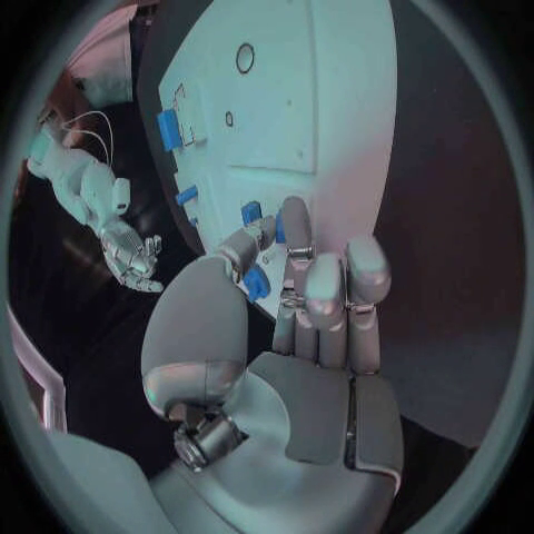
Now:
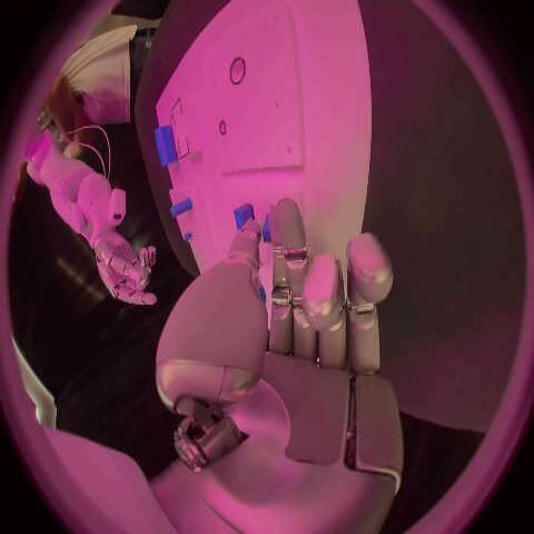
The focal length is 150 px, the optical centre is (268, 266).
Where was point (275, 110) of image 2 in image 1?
[286, 107]
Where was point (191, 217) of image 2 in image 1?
[198, 205]
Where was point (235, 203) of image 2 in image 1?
[242, 198]
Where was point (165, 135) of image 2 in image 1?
[168, 120]
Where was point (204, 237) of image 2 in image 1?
[210, 224]
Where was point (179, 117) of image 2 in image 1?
[183, 102]
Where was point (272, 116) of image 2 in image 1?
[283, 112]
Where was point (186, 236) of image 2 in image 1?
[193, 221]
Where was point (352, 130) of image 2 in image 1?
[370, 139]
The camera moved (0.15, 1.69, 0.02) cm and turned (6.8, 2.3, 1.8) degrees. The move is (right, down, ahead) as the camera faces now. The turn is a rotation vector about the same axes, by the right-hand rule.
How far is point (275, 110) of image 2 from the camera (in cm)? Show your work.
Match in image 1: (286, 107)
Lens distortion: too large to triangulate
Depth ≈ 9.2 cm
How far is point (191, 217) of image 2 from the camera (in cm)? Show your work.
Match in image 1: (198, 205)
Lens distortion: too large to triangulate
Depth ≈ 25.9 cm
